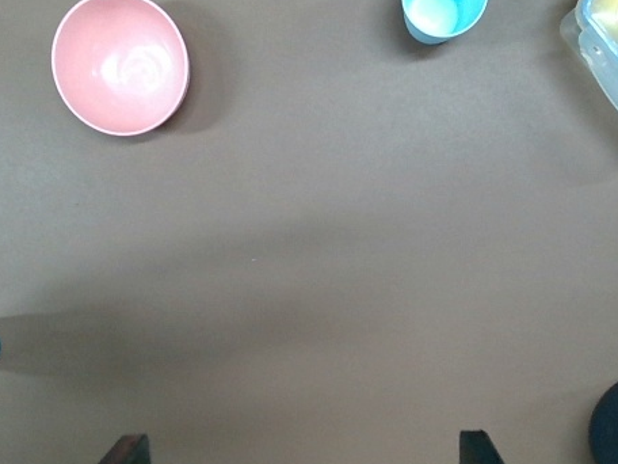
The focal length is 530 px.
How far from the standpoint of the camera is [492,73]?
536mm

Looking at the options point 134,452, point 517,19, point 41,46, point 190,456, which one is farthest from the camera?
point 190,456

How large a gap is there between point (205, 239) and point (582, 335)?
438mm

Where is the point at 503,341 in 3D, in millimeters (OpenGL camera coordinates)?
(221, -124, -578)

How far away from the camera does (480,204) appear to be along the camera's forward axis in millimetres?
558

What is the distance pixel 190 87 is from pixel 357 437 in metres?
0.44

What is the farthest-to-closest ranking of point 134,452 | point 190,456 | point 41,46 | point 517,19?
point 190,456 → point 41,46 → point 517,19 → point 134,452

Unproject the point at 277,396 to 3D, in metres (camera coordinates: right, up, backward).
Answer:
(-0.037, -0.194, -0.615)

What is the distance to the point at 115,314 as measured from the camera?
0.62 m

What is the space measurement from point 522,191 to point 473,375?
215 mm

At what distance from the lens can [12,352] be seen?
25.20 inches

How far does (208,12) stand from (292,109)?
0.428 ft

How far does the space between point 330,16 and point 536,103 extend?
0.23m

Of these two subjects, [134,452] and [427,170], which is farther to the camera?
[427,170]

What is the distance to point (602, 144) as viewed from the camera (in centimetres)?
53.5

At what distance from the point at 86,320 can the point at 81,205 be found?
13.5 cm

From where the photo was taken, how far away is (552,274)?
1.841 ft

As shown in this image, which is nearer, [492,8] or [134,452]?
[134,452]

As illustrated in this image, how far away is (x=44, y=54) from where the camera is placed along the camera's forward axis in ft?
1.91

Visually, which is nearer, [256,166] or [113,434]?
[256,166]

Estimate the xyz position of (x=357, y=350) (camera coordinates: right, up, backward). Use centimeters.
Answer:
(5.6, -13.6, -59.7)

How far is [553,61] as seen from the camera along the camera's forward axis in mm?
528

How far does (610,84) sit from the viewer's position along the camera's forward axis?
1.604ft
